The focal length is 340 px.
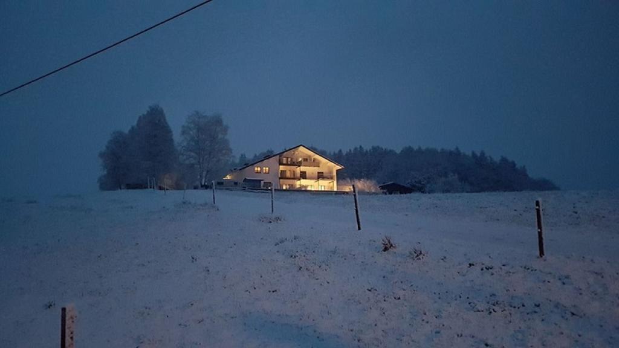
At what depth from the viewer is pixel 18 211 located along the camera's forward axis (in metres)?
26.2

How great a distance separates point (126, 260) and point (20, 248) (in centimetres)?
710

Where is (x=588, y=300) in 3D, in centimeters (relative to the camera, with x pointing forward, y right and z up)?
(763, 632, -287)

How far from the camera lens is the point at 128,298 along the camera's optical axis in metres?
9.98

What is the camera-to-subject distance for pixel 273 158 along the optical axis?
68.0 metres

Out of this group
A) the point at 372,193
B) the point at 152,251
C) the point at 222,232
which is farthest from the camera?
the point at 372,193

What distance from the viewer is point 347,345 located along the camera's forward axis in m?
7.04

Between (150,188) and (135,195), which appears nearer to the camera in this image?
(135,195)

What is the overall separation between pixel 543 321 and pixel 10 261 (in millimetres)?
18896

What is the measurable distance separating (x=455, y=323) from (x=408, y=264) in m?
3.31

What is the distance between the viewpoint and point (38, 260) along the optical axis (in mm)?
14023

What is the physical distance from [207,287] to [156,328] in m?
2.06

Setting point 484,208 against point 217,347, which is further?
point 484,208

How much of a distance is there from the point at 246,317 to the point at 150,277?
4848mm

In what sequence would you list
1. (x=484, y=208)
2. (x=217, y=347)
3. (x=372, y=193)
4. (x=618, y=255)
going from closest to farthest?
(x=217, y=347) → (x=618, y=255) → (x=484, y=208) → (x=372, y=193)

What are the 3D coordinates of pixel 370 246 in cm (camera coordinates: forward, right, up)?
(1306, 238, -280)

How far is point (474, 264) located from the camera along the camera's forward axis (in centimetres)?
1022

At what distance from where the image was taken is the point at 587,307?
7.38 metres

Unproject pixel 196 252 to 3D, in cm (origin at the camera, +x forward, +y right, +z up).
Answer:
(1350, -452, -316)

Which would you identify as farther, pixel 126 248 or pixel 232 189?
pixel 232 189

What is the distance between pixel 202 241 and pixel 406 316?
393 inches

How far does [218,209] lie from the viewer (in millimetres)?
24250

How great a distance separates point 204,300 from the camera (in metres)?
9.43
